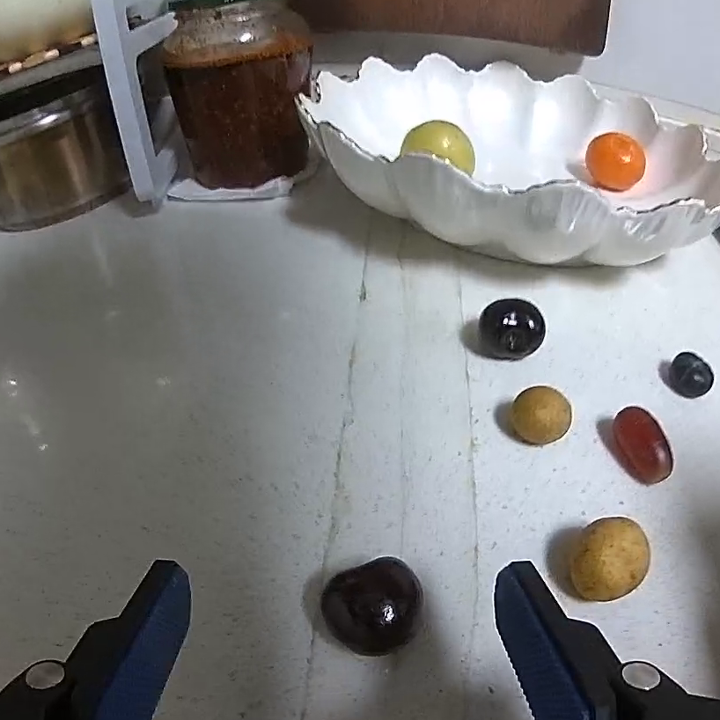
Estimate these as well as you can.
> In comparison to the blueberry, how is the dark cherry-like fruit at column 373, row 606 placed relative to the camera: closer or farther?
Closer
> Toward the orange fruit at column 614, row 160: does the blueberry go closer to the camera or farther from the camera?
Farther
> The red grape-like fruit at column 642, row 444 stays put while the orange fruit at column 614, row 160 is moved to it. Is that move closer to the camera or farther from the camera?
Closer
